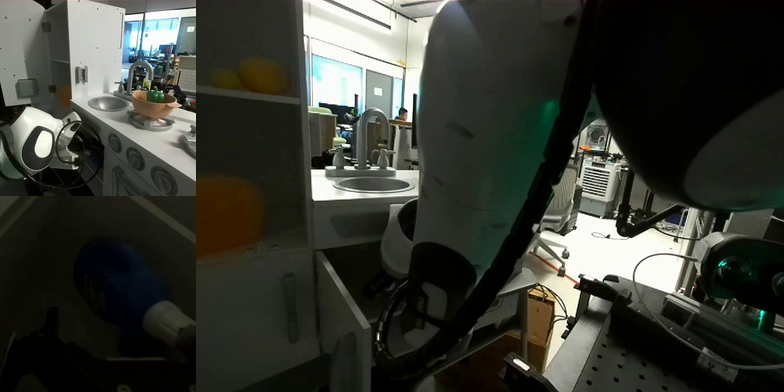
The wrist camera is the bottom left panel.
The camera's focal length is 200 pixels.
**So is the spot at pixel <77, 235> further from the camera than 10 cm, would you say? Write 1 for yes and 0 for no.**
1

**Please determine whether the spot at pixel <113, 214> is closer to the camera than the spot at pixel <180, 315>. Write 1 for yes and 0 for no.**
0

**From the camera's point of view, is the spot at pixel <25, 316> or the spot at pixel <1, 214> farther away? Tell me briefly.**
The spot at pixel <25, 316> lies farther out.

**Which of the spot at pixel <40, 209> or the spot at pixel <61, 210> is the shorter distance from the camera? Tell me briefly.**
The spot at pixel <40, 209> is nearer the lens.

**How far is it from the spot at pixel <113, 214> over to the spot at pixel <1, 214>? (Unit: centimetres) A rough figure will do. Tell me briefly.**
~9 cm

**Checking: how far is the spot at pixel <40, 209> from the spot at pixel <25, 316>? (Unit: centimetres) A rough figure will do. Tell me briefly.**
roughly 23 cm

